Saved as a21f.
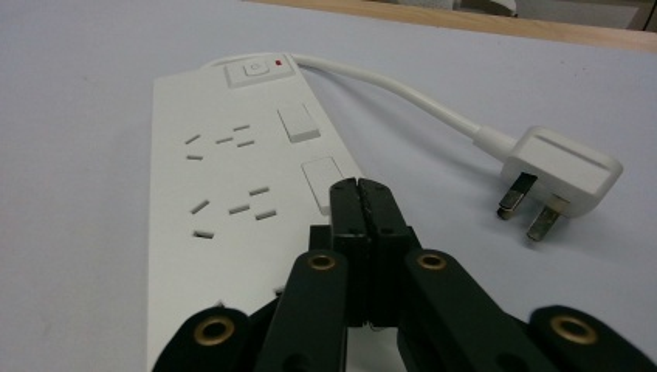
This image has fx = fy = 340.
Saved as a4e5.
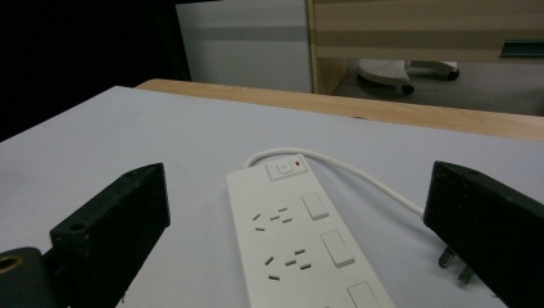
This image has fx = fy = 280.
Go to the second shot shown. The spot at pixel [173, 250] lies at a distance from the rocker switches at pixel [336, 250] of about 145 millimeters.
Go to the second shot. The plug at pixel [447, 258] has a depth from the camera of 194 millimeters.
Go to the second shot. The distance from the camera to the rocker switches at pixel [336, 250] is 198 millimeters.
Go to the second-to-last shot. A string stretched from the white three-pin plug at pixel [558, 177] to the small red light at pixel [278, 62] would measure 154 millimeters.
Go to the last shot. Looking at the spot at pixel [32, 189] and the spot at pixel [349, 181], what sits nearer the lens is the spot at pixel [349, 181].
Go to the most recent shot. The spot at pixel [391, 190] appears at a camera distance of 237 millimeters.
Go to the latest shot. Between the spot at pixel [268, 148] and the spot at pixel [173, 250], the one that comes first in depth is the spot at pixel [173, 250].
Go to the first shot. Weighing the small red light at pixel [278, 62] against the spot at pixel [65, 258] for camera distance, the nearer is the spot at pixel [65, 258].
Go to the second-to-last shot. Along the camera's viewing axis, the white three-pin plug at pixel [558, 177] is 125 millimeters out.
